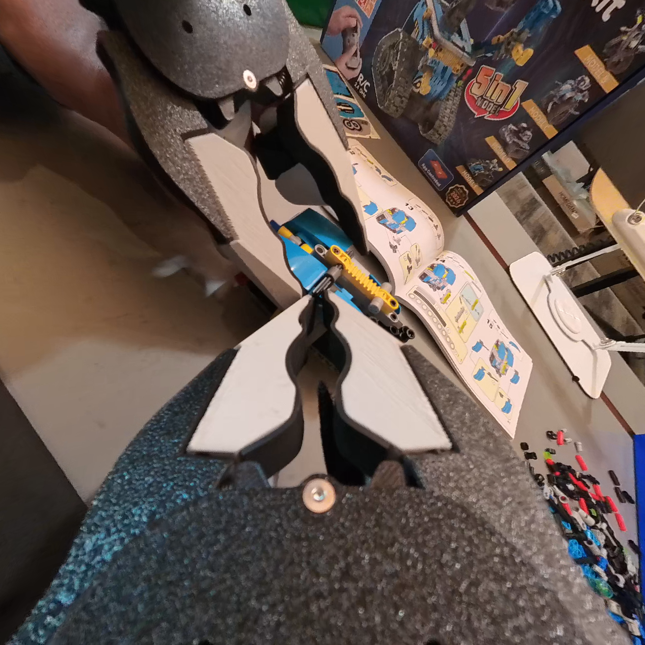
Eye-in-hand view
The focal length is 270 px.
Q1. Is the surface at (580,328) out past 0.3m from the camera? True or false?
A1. true

